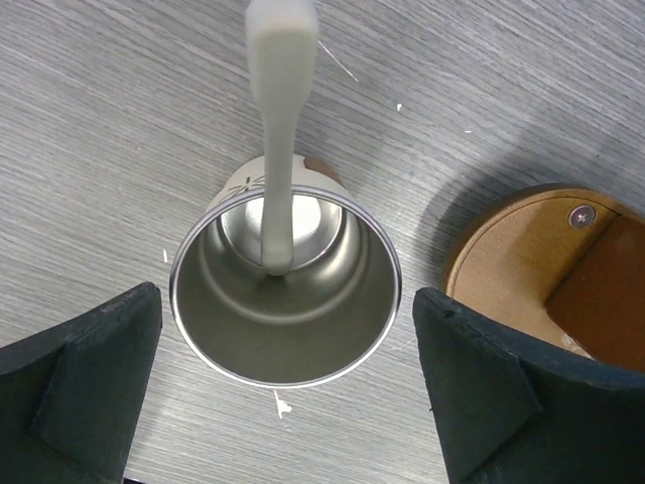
Question: Please identify which of the spot at pixel [87, 176] and the spot at pixel [20, 368] is nearest the camera. Answer in a sentence.
Answer: Of the spot at pixel [87, 176] and the spot at pixel [20, 368], the shallower in depth is the spot at pixel [20, 368].

Question: Depth reading at the spot at pixel [115, 74]? I need it in millimetres. Answer in a sentence.
Answer: The spot at pixel [115, 74] lies at roughly 187 mm from the camera.

Question: Of the spot at pixel [538, 445] and the spot at pixel [391, 48], which lies nearer to the camera? Answer in a sentence.
Answer: Between the spot at pixel [538, 445] and the spot at pixel [391, 48], the lens is nearest to the spot at pixel [538, 445].

